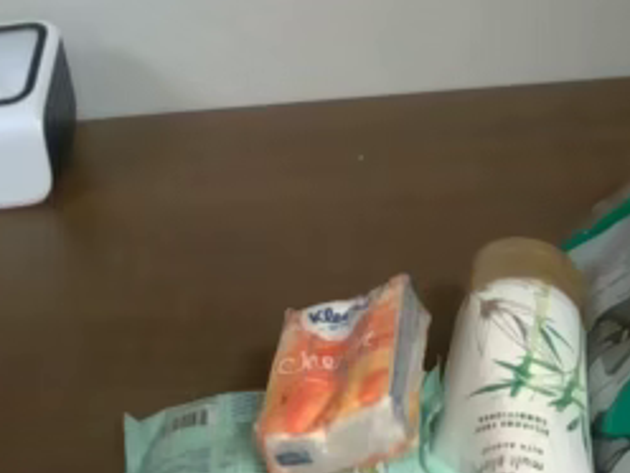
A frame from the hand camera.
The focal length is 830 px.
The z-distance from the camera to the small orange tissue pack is 25.0 centimetres.
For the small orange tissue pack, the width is 5.3 centimetres.
